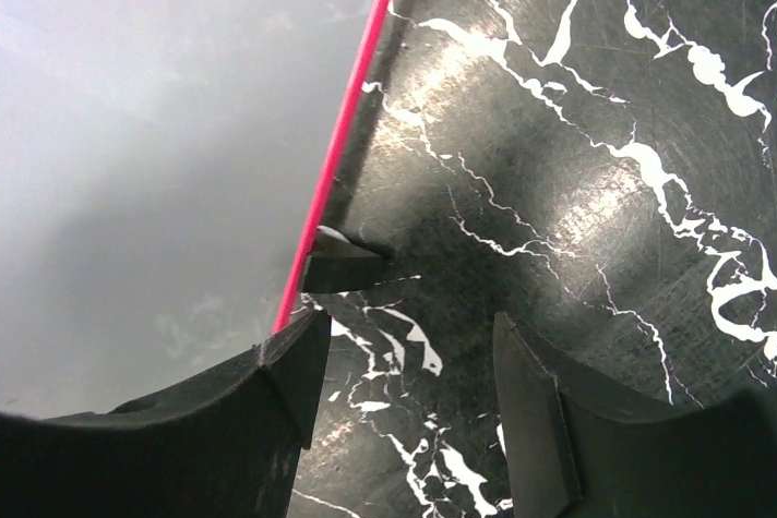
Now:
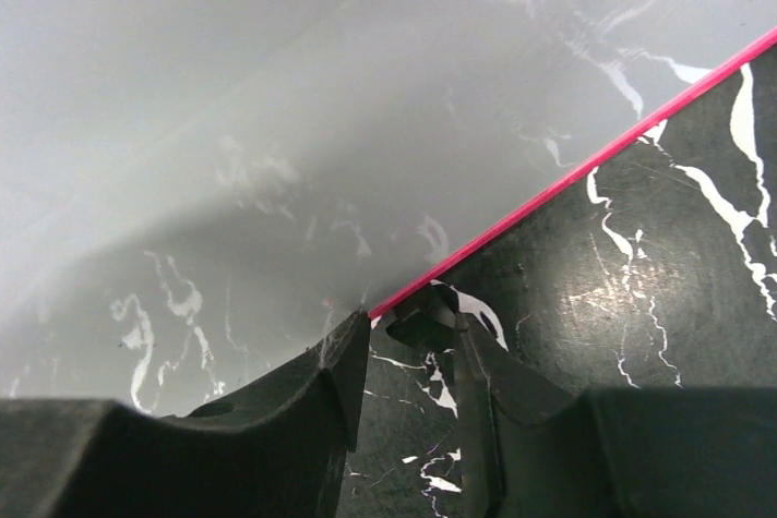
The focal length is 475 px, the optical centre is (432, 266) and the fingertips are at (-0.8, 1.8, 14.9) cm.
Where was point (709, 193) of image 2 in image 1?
[459, 35]
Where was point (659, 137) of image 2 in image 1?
[393, 9]
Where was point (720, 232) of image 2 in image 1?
[486, 67]
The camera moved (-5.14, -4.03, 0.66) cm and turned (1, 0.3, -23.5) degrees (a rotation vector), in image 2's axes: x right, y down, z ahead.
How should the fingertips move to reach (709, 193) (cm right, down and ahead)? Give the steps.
Same point in image 1: (459, 35)
Lens distortion: small
Without the rotation = (459, 35) rotated by (-1, -0.3, 23.5) degrees = (544, 74)
Shift in x = 544 − 709 = -165 px
Pixels from centre = 544 − 432 = 112 px
Depth = (focal length × move right − pixels from centre × move ahead) / shift = (475 × (-5.14) − 112 × 0.66) / (-165) = (-2441.5 − 73.92) / (-165) = -2515.42 / (-165) = 15.2 cm
Right of the camera ≈ 9.0 cm
Down from the camera ≈ -2.4 cm
From the fingertips = (right, down, depth) − fingertips = (9.0, -2.4, 15.2) − (-0.8, 1.8, 14.9) = (9.8, -4.2, 0.3) cm
Between the fingers? no
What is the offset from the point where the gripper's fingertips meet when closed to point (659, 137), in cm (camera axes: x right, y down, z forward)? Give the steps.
Same point in image 1: (393, 9)
Lens distortion: small
Without the rotation = (393, 9) rotated by (-1, -0.3, 23.5) degrees = (494, 25)
Shift in x = 494 − 659 = -165 px
Pixels from centre = 494 − 432 = 62 px
Depth = (focal length × move right − pixels from centre × move ahead) / shift = (475 × (-5.14) − 62 × 0.66) / (-165) = (-2441.5 − 40.92) / (-165) = -2482.42 / (-165) = 15.0 cm
Right of the camera = (x − centre x) × depth / focal length = (659 − 432) × 15.0 / 475 = 7.2 cm
Down from the camera = (y − centre y) × depth / focal length = (137 − 266) × 15.0 / 475 = -4.1 cm
From the fingertips = (right, down, depth) − fingertips = (7.2, -4.1, 15.0) − (-0.8, 1.8, 14.9) = (8.0, -5.9, 0.1) cm
Between the fingers? no
